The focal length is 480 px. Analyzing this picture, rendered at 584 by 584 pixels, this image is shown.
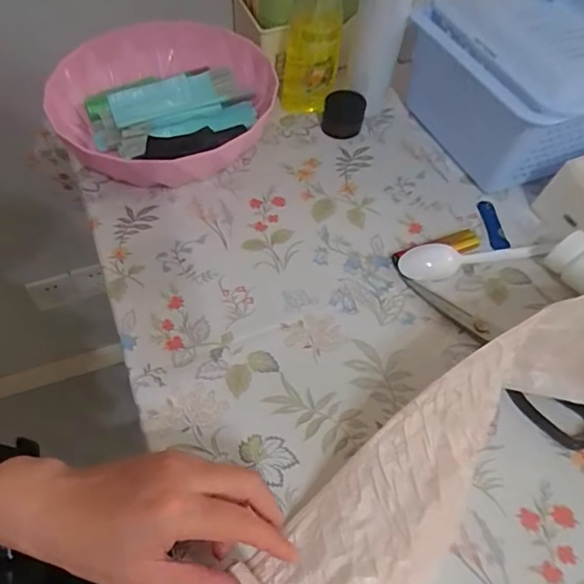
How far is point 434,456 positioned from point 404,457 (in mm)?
19

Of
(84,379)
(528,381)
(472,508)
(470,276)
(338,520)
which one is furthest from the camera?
(84,379)

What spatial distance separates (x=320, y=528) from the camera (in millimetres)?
310

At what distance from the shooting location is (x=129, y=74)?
0.565m

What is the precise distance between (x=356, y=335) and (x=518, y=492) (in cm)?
15.7

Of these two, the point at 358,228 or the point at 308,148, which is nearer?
the point at 358,228

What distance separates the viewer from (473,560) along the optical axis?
324mm

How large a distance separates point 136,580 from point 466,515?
219mm

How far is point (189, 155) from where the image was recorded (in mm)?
442

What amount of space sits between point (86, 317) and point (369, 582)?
33.90 inches

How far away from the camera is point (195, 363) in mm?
385

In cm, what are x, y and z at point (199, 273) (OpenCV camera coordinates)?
(-8.8, -1.7, 43.9)

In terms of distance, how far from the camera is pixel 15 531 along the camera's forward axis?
254mm

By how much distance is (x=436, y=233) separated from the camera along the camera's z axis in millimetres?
485

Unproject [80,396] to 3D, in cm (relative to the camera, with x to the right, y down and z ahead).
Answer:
(-52.2, 25.6, 111.1)

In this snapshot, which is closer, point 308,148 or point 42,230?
point 308,148

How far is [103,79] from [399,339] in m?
0.446

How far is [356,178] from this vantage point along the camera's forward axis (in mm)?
521

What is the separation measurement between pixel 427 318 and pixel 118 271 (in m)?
0.278

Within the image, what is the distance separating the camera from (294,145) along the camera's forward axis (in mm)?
546

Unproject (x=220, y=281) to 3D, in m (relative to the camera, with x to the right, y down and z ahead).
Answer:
(-0.068, -0.009, 0.436)

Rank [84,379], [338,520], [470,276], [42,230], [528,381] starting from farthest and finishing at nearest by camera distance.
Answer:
[84,379] → [42,230] → [470,276] → [528,381] → [338,520]

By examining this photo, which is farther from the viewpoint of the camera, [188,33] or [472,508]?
[188,33]
